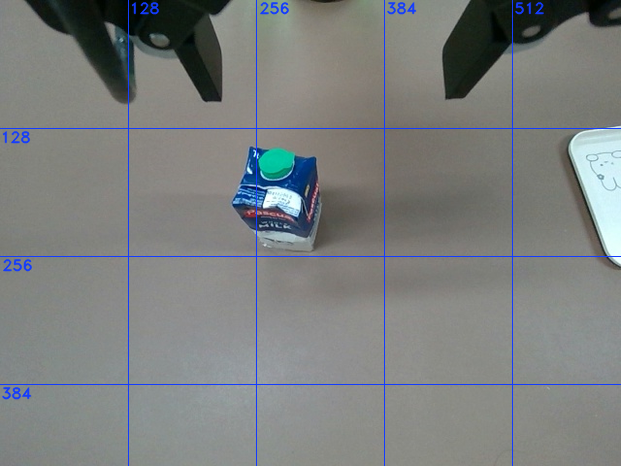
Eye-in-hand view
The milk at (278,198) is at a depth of 13.6 in.
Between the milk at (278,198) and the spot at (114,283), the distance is 12.7 in.
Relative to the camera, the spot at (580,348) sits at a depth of 19.8 in.
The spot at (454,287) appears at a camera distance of 20.7 in.
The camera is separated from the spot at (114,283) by 20.8 in.
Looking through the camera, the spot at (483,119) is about 23.7 in away.
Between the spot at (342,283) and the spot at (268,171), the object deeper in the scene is the spot at (342,283).
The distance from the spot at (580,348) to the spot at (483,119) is 14.3 in.
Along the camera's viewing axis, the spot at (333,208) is 22.0 in out.
